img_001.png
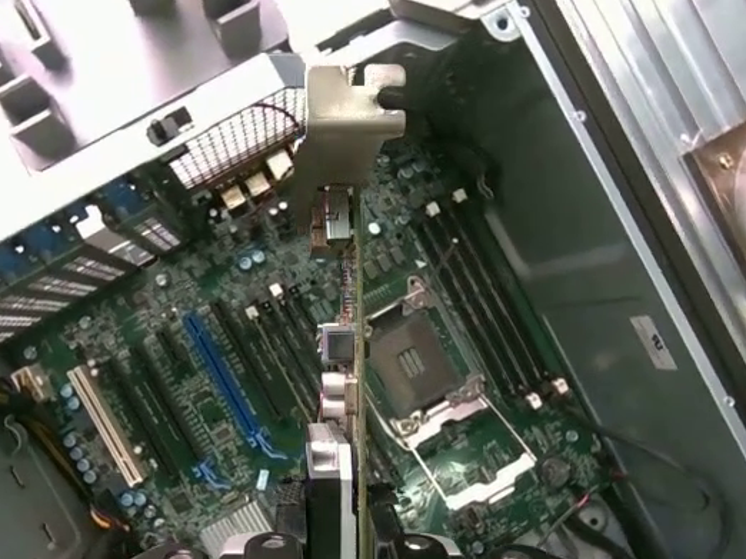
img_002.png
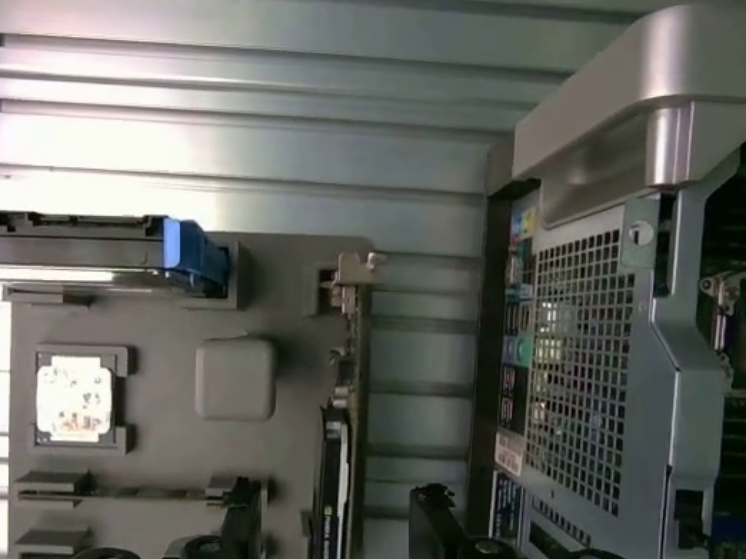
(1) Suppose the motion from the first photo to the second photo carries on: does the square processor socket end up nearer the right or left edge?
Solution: left
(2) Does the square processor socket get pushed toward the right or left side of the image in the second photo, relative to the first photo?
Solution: left
